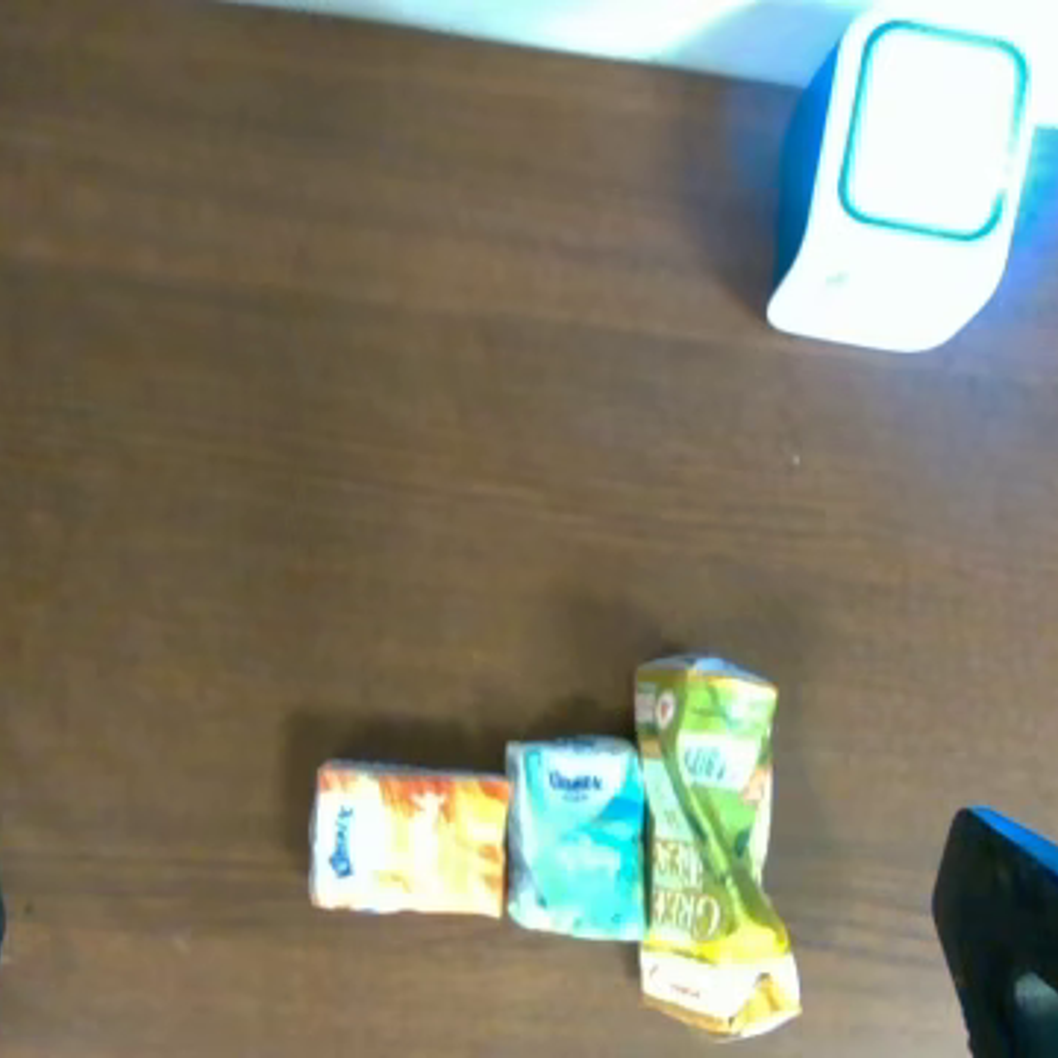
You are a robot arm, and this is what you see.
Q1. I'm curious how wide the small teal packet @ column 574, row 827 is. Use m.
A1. Somewhere near 0.051 m.

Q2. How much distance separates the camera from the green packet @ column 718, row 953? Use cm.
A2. Depth: 34.8 cm.

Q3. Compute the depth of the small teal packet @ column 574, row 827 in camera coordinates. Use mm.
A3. Roughly 367 mm from the viewpoint.

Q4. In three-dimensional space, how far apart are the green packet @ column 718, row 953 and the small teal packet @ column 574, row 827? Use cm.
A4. About 6.8 cm.

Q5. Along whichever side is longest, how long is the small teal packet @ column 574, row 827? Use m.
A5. 0.074 m or so.

